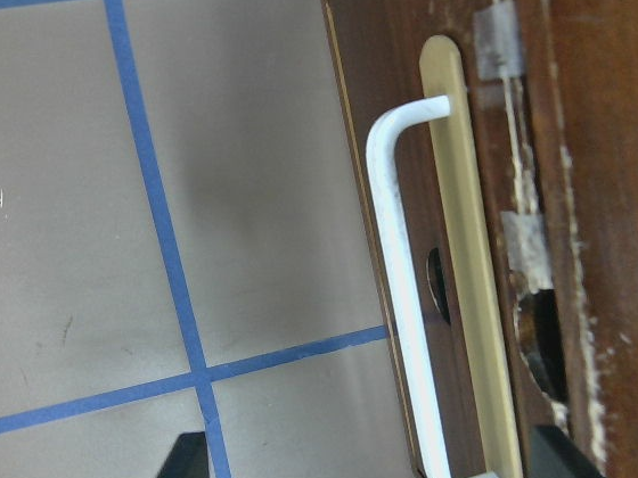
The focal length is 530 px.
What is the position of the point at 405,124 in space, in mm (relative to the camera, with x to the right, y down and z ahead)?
(30, -40, 186)

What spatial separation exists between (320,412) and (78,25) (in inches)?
11.24

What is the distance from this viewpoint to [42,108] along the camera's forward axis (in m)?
0.304

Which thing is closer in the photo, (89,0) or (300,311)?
(89,0)

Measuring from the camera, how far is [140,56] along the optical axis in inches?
12.28

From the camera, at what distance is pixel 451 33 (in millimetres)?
181

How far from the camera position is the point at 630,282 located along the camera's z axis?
0.151m

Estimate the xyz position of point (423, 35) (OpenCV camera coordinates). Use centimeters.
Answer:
(4.0, -7.7, 20.3)

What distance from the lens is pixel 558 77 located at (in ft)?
0.451

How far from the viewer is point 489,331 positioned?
196 millimetres

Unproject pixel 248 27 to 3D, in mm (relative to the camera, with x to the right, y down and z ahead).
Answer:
(-42, -128, 323)

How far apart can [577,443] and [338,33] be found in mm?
250

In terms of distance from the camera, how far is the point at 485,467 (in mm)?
230

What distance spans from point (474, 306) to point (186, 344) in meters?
0.203

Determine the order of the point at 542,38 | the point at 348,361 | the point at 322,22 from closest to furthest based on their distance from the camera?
the point at 542,38 < the point at 322,22 < the point at 348,361

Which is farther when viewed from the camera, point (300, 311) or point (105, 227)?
point (300, 311)

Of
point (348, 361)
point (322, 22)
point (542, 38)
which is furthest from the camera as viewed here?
point (348, 361)

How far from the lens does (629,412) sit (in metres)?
0.157

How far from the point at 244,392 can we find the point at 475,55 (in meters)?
0.264

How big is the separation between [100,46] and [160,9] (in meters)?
0.040

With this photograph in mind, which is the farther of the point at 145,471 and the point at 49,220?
the point at 145,471

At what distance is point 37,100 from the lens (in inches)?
11.94

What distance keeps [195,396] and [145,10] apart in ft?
0.785
